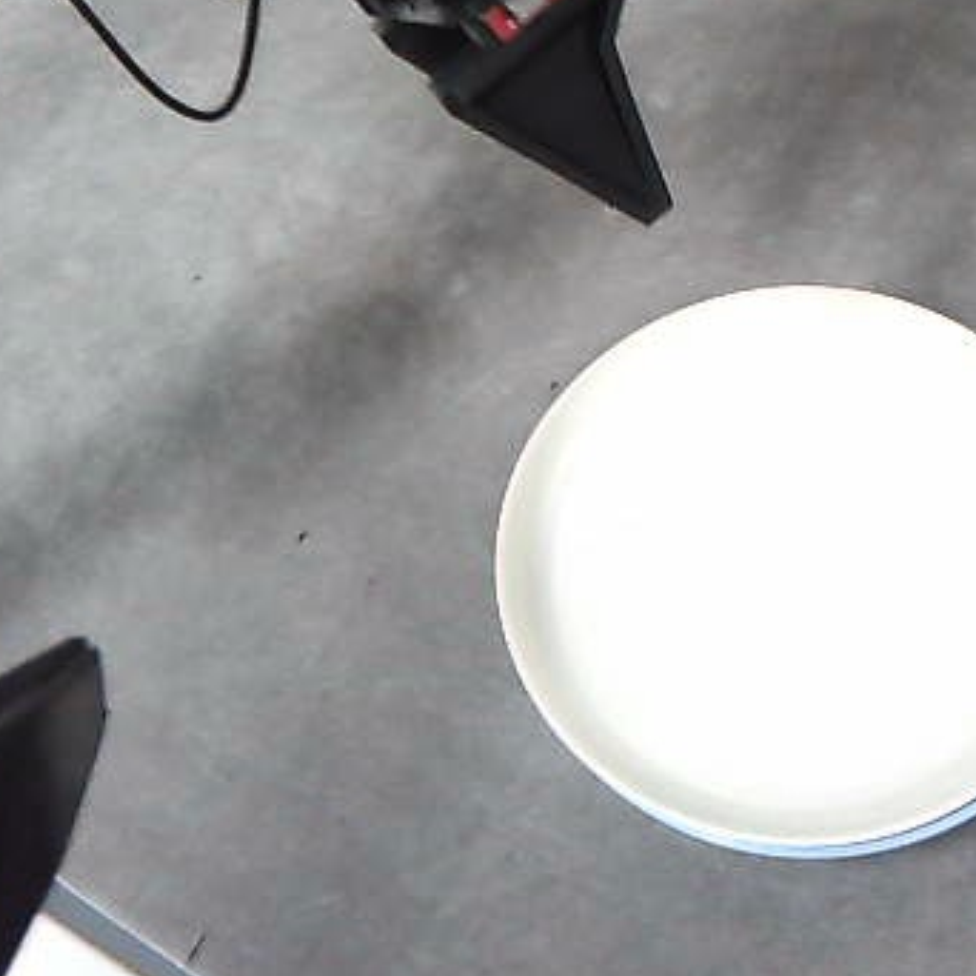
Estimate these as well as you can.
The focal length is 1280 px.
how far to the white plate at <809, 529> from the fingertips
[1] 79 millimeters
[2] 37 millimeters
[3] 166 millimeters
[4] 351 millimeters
4
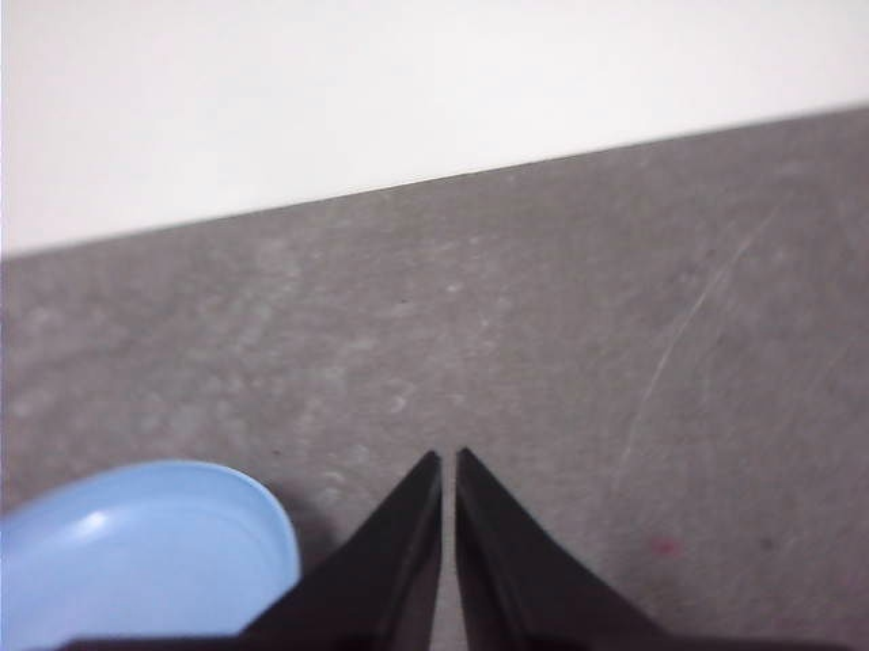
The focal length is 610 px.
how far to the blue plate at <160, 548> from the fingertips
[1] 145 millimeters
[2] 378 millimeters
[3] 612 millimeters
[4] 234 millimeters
4
